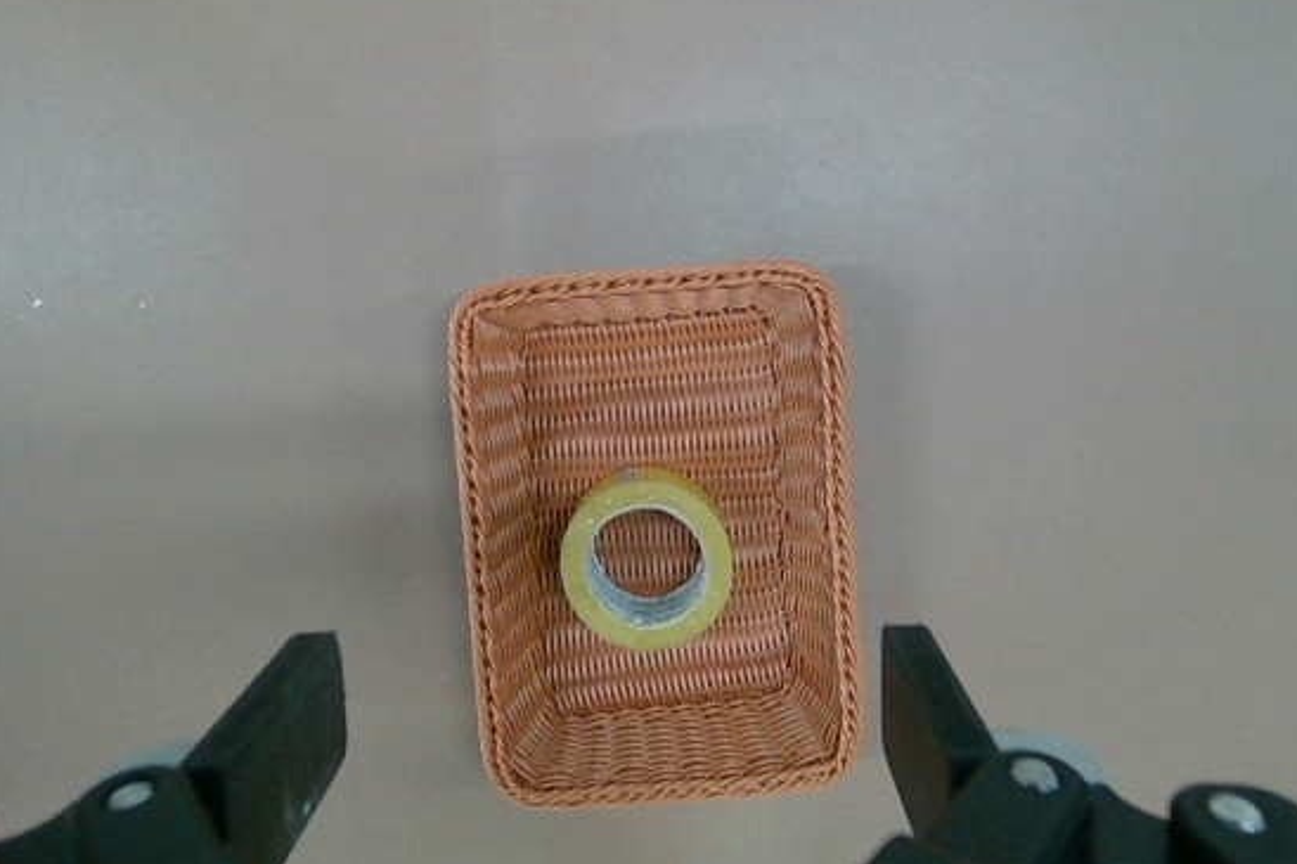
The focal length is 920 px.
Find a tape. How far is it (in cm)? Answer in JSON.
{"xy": [623, 616], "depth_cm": 60.3}
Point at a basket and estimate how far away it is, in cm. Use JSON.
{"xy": [706, 372], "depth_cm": 62.8}
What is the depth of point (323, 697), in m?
0.140
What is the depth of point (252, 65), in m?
0.618
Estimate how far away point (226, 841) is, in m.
0.108
